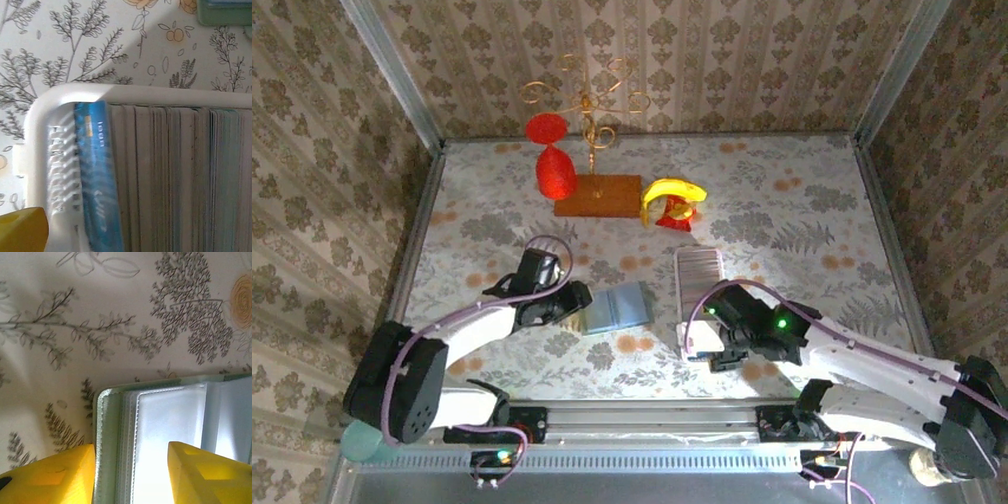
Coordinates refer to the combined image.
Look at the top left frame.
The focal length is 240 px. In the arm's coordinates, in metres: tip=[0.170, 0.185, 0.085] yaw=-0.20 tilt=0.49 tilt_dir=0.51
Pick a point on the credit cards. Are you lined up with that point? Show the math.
Credit cards: at (98, 181)
Spot straight below the gripper: (136, 199)
Error right in the picture ≈ -0.015 m
Error up in the picture ≈ 0.007 m
Picture right, in the arm's axes = (cos(yaw), sin(yaw)) = (cos(-0.20), sin(-0.20)) = (0.980, -0.199)
Picture up, in the arm's axes = (-sin(yaw), cos(yaw)) = (0.199, 0.980)
Move = error right · picture right + error up · picture up = -0.015 · (0.980, -0.199) + 0.007 · (0.199, 0.980) = (-0.013, 0.010) m
Target = tip + move = (0.170, 0.185) + (-0.013, 0.010) = (0.157, 0.195) m
Distance to move = √((-0.013)² + 0.010²) = 0.016 m
Lined up (within 0.02 m)? 0.016 < 0.02, so yes
